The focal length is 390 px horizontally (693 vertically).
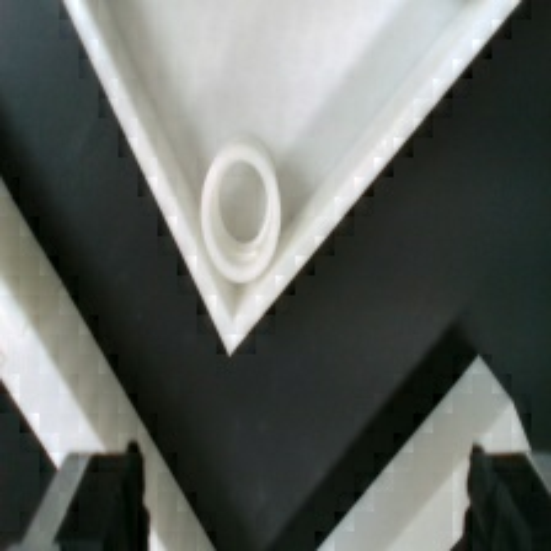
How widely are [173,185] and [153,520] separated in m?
0.087

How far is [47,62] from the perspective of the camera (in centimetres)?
17.2

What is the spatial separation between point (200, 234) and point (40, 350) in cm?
7.2

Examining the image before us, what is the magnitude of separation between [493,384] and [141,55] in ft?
0.605

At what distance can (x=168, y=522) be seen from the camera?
0.598 ft

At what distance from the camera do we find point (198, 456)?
20.7 centimetres

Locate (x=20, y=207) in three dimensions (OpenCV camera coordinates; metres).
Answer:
(-0.120, -0.017, 0.181)

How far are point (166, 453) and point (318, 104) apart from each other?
128 millimetres

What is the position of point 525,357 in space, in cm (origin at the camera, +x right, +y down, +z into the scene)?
(13.1, 2.6, 20.8)

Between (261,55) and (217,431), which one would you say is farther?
(217,431)

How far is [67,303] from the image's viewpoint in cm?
17.8

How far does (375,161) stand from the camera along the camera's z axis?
0.530 ft

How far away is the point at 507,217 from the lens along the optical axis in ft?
0.638

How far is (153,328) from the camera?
19.4cm

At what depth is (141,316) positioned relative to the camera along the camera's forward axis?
0.193 meters

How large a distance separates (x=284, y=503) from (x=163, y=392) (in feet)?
0.242

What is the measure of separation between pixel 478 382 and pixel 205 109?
152 millimetres

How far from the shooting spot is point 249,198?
0.186 meters

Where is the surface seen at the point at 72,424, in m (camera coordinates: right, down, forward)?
(-0.090, 0.038, 0.171)

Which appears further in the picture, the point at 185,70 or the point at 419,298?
the point at 419,298
